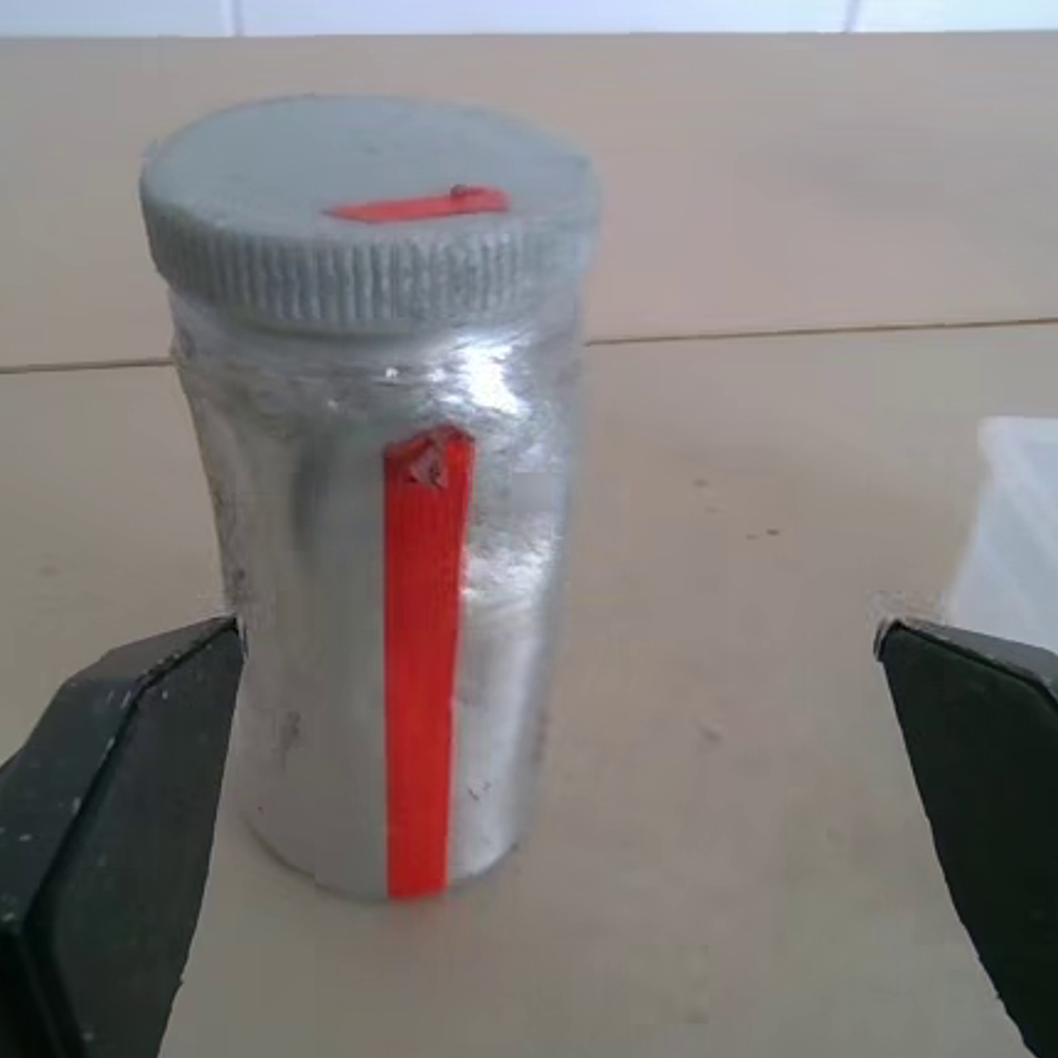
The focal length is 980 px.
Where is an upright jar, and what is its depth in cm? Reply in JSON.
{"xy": [387, 643], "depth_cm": 12.1}
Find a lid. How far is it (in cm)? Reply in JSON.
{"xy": [372, 212], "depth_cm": 9.6}
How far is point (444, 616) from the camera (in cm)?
12.0
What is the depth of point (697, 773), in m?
0.18
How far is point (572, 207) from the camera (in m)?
0.10
